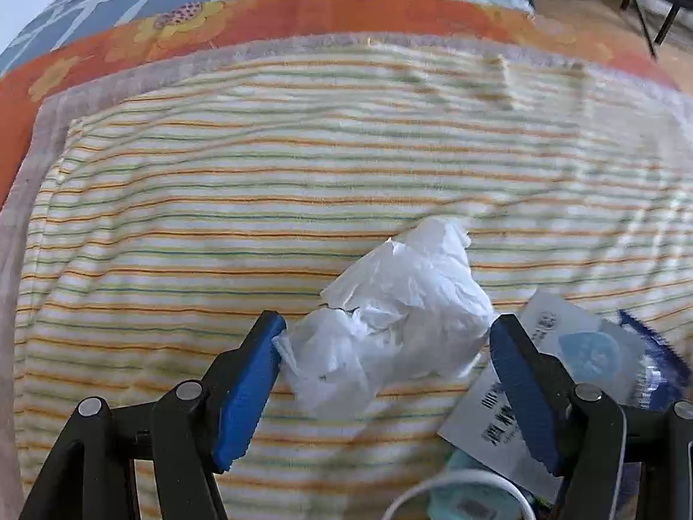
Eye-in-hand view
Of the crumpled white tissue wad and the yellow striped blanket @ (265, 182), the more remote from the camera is the yellow striped blanket.
